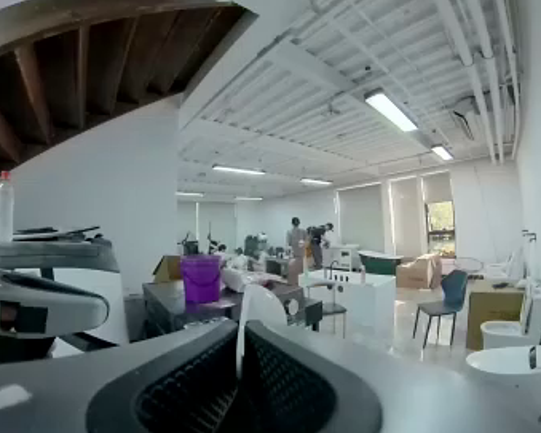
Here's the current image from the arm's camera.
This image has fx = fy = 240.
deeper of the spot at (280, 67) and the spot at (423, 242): the spot at (423, 242)
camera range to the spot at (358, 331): 299 cm
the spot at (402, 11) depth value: 129 cm
